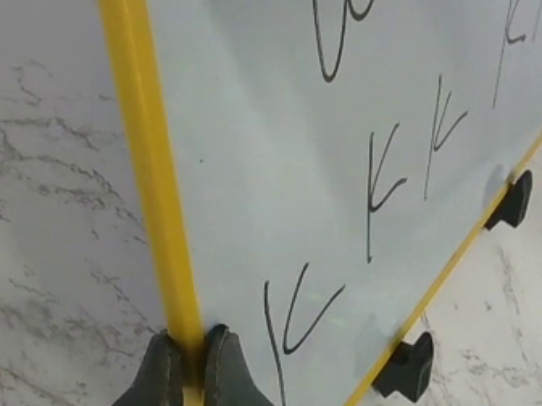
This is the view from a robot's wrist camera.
Estimate how far from the lens the spot at <92, 137> is.
24 cm

Which is further into the scene, the spot at <347, 124> or the spot at <412, 355>?
the spot at <412, 355>

I need to know: is the spot at <257, 236> over 30 cm from the camera?
no

What's the distance to the spot at <5, 308> from the camera position?
19 cm

Work out how far the spot at <379, 100> is from the camera's viewpoint.
18 cm

